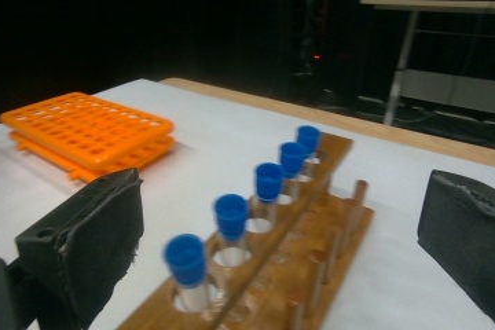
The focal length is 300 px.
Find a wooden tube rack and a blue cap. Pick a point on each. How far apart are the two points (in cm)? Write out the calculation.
Wooden tube rack: at (271, 297), depth: about 22.0 cm
Blue cap: at (184, 256), depth: about 12.3 cm
Gap across the image: about 7.4 cm
Depth gap = 22.0 - 12.3 = 9.7 cm
Straight-line distance = sqrt(gap across the image^2 + depth gap^2) = sqrt(7.4^2 + 9.7^2) = 12.2 cm
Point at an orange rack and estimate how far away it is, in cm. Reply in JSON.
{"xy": [96, 136], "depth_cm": 37.1}
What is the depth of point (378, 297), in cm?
23.3
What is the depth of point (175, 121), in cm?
51.9
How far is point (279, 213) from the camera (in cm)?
19.1
